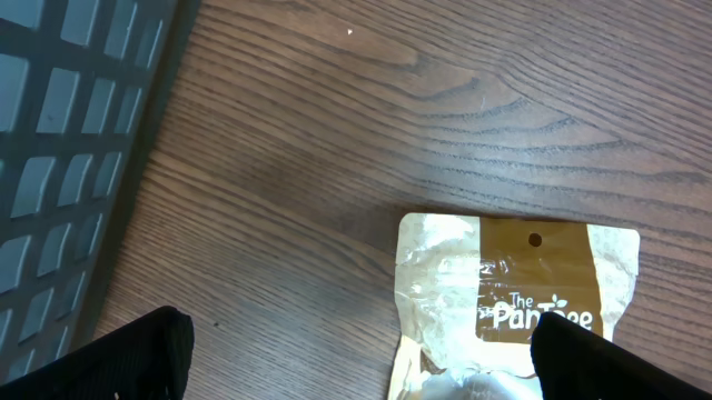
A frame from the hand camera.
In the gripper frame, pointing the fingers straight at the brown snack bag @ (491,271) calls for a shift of 7.1 centimeters to the right and 4.4 centimeters down.
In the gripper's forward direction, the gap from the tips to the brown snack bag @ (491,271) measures 8.2 centimeters.
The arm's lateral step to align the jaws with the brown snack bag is 7.1 centimeters to the right.
